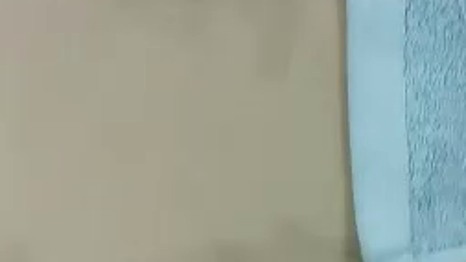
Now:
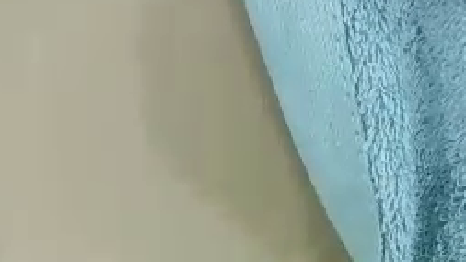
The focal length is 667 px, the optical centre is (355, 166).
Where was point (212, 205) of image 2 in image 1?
[335, 128]
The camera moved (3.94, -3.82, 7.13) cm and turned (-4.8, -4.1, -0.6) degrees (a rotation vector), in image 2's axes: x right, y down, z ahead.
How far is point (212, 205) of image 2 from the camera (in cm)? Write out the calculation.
In image 1: (335, 128)
Lens distortion: small
Without the rotation = (335, 128) rotated by (4.8, 4.1, 0.6) degrees = (384, 72)
Disparity in x = 384 - 212 = 172 px
Pixels from centre = 384 - 355 = 29 px
Depth = (focal length * move right - pixels from centre * move ahead) / disparity = (667 * 3.94 - 29 * 7.13) / 172 = (2627.98 - 206.77) / 172 = 2421.21 / 172 = 14.1 cm
